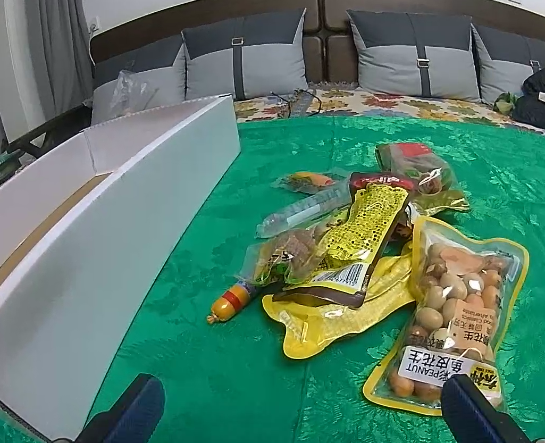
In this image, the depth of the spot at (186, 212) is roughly 34.8 cm.
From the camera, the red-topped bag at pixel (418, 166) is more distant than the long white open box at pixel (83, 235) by 10.6 cm.
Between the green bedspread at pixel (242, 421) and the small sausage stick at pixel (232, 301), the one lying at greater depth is the small sausage stick.
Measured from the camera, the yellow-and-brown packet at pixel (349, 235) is 23.7 cm away.
